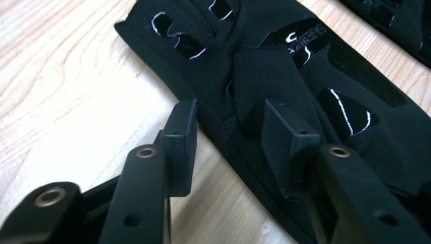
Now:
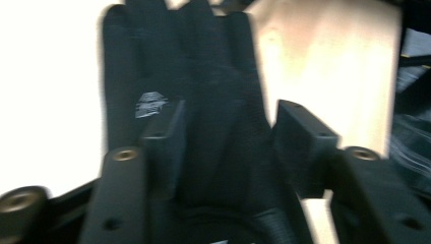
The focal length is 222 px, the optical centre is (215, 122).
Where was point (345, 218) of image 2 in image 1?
on the gripper
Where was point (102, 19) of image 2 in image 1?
out of view
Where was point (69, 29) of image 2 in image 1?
out of view
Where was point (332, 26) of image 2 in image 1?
out of view
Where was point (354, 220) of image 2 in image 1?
on the gripper
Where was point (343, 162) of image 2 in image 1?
on the gripper
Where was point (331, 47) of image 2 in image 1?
out of view
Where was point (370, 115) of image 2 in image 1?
out of view
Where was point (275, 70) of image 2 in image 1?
out of view
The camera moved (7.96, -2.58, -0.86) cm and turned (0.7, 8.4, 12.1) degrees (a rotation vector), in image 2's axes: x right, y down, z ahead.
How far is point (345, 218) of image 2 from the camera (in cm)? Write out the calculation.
Same point in image 1: it moves with the camera, so can't triangulate
Depth ≈ 6.5 cm
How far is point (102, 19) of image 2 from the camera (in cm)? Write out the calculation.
Same point in image 1: out of view, so can't triangulate
Depth ≈ 16.2 cm
